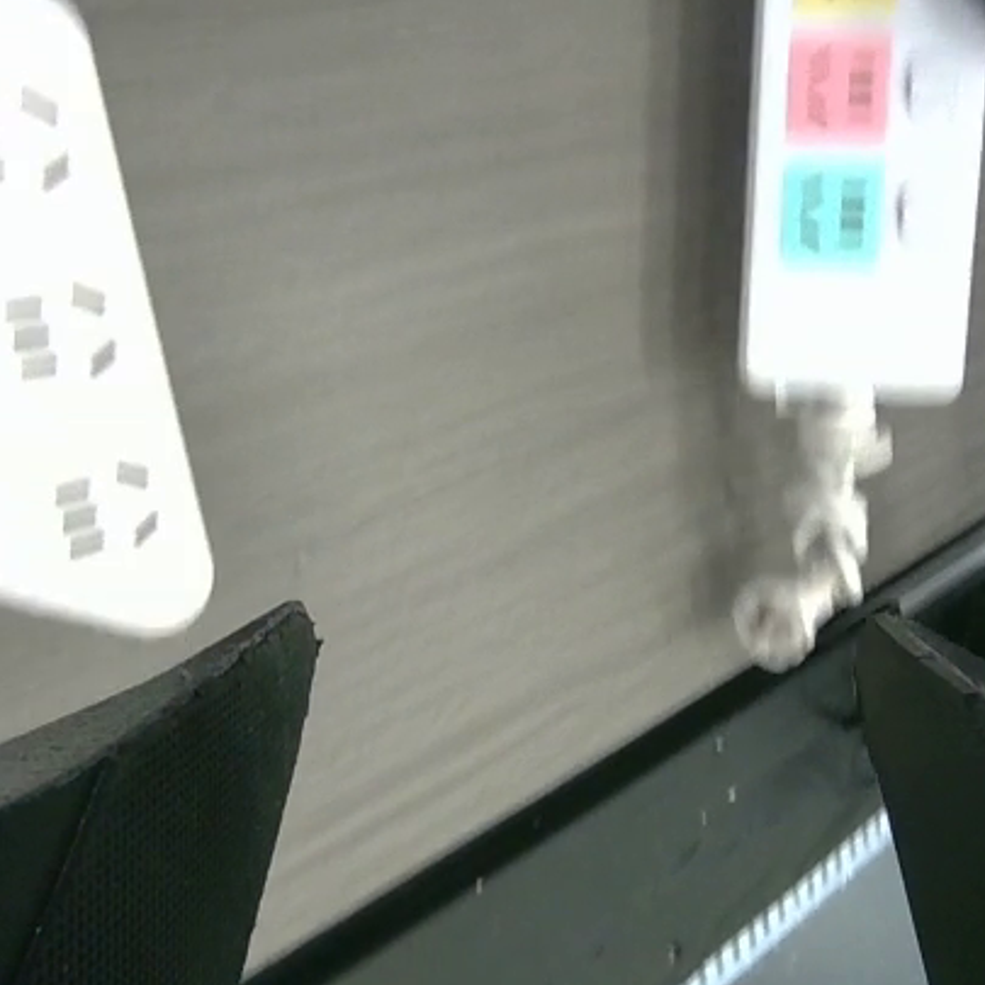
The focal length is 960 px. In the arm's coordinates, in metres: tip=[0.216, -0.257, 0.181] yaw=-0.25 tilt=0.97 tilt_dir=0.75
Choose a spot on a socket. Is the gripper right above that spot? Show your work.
Socket: pixel (15, 470)
Spot straight below the gripper: (241, 518)
Offset right in the image ≈ -0.060 m
Offset up in the image ≈ 0.019 m
Image right, in the arm's axes = (cos(yaw), sin(yaw)) = (cos(-0.25), sin(-0.25)) = (0.969, -0.247)
Image up, in the arm's axes = (-sin(yaw), cos(yaw)) = (0.247, 0.969)
Move = offset right × image right + offset up × image up = -0.060 × (0.969, -0.247) + 0.019 × (0.247, 0.969) = (-0.053, 0.033) m
Goal = tip + move = (0.216, -0.257) + (-0.053, 0.033) = (0.163, -0.224) m
Length of the move = √((-0.053)² + 0.033²) = 0.062 m
Lined up (within 0.02 m)? 0.062 ≥ 0.02, so no
